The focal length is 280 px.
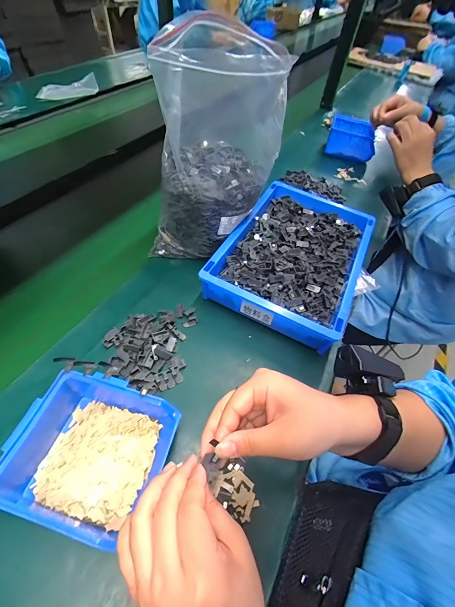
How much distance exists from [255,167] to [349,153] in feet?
1.686

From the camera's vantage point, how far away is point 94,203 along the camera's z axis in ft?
2.295

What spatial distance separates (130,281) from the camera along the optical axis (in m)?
0.482

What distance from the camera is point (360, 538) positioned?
0.825ft

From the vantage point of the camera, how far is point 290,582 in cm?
27.4

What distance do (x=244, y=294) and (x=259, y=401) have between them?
17.9 cm

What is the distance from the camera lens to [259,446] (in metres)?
0.218

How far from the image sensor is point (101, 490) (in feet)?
0.924

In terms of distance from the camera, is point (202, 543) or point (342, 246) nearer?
point (202, 543)

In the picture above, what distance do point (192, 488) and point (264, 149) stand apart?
0.443 m

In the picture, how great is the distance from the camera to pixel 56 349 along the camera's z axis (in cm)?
38.5

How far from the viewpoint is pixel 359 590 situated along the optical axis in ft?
0.655

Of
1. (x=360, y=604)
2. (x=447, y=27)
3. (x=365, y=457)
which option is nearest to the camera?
(x=360, y=604)

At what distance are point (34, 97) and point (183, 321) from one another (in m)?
1.085

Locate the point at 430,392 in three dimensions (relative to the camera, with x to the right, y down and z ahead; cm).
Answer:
(20.9, 9.1, 29.3)

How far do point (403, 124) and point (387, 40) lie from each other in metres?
1.694

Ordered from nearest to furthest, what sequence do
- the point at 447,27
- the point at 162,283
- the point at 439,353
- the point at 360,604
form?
1. the point at 360,604
2. the point at 162,283
3. the point at 439,353
4. the point at 447,27

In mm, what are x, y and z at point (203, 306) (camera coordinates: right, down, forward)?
(-39, 4, 453)

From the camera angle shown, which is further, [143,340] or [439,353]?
[439,353]

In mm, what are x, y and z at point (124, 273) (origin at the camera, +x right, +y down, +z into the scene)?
(-177, -51, 487)

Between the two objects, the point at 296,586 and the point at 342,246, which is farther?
the point at 342,246

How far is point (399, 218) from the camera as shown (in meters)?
0.622

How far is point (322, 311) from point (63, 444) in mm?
368
